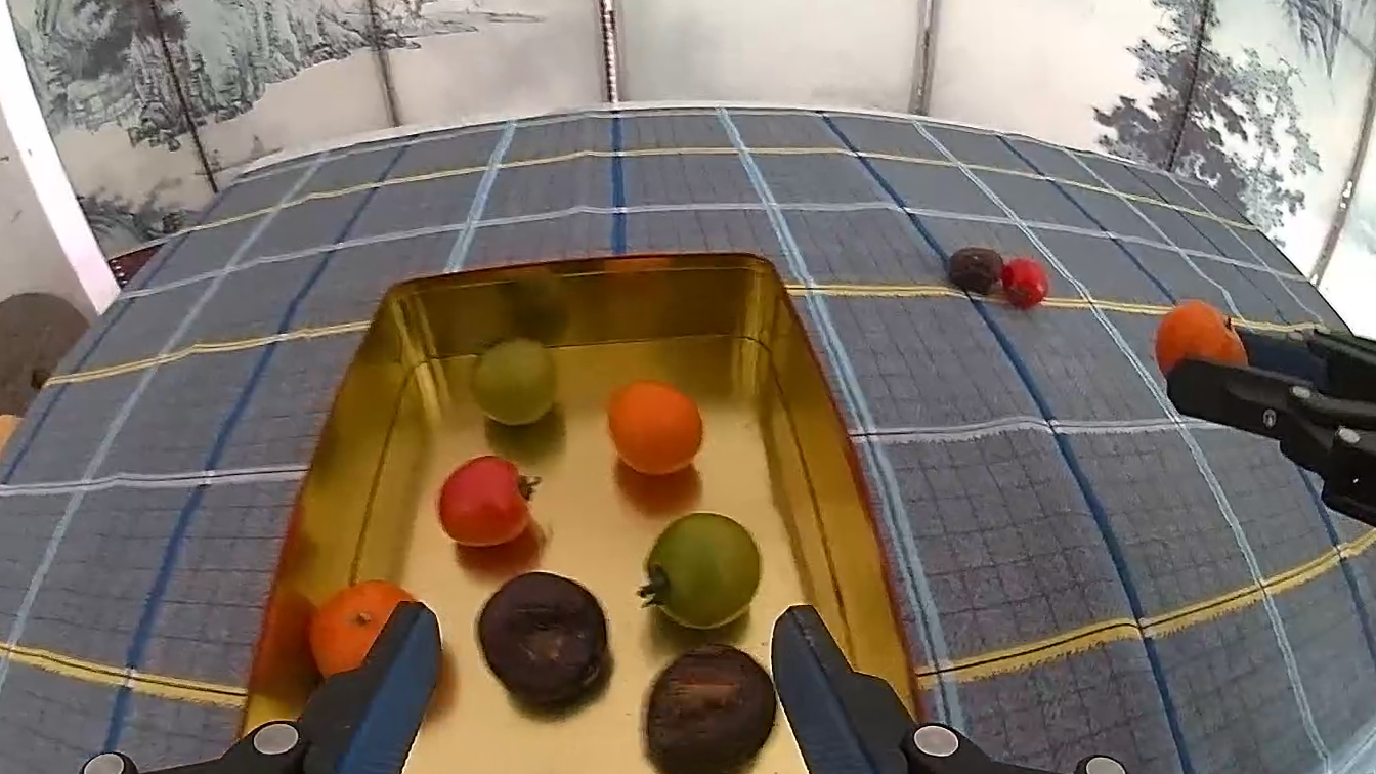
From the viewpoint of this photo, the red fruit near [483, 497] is 8.4 inches away.
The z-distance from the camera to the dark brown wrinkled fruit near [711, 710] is 6.2 inches.
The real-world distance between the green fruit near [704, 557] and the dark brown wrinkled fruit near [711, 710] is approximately 1.8 inches.
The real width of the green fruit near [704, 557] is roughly 1.4 inches.
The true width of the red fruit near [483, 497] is 1.3 inches.
